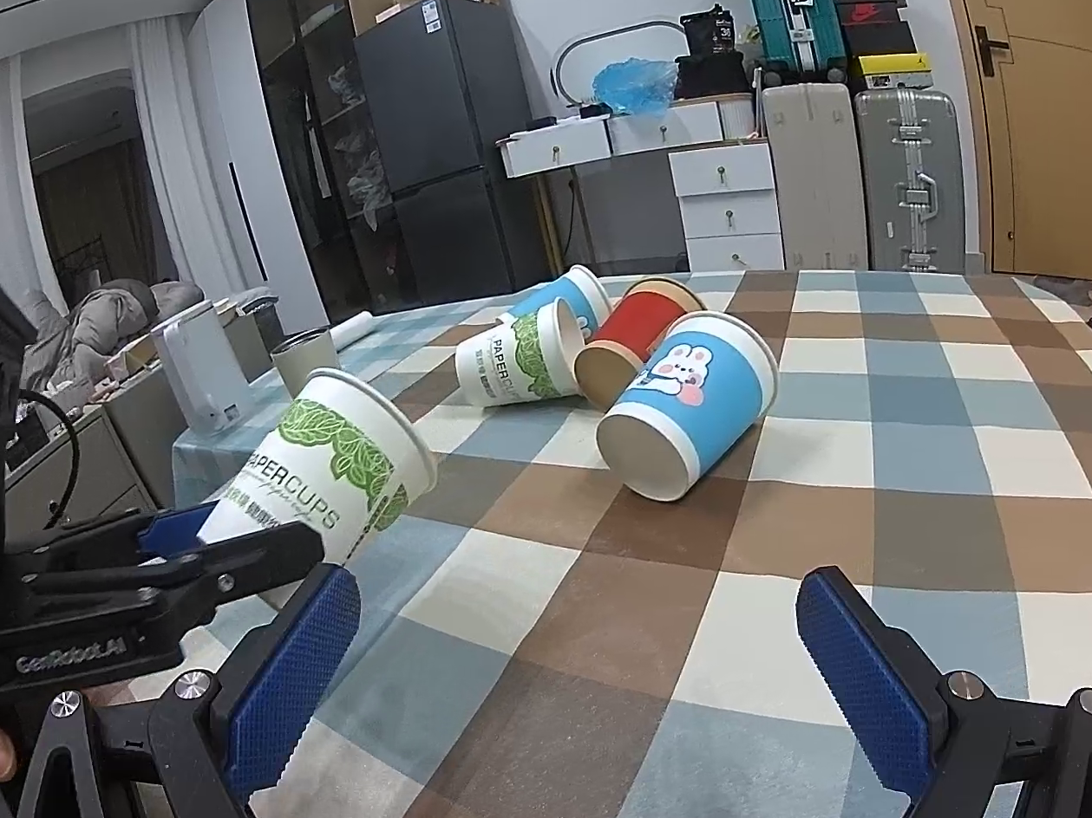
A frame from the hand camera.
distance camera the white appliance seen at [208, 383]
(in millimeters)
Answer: 781 mm
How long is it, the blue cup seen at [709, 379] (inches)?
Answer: 4.2 in
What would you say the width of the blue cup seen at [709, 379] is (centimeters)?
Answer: 5.9 cm
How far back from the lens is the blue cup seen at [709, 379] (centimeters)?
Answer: 25.2 cm
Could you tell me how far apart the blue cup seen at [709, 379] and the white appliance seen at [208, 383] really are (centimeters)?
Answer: 89.4 cm
